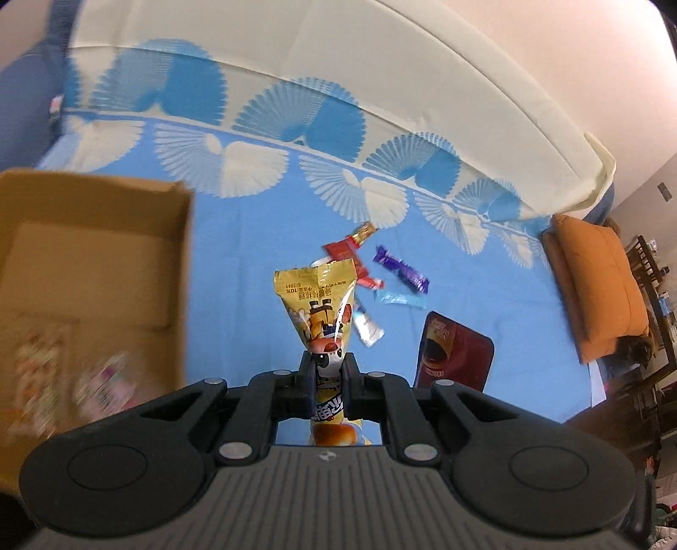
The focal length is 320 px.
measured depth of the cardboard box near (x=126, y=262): 340 mm
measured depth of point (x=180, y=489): 44 mm
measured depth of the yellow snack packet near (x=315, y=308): 139 mm
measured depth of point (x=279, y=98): 506 mm
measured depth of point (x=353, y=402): 98 mm
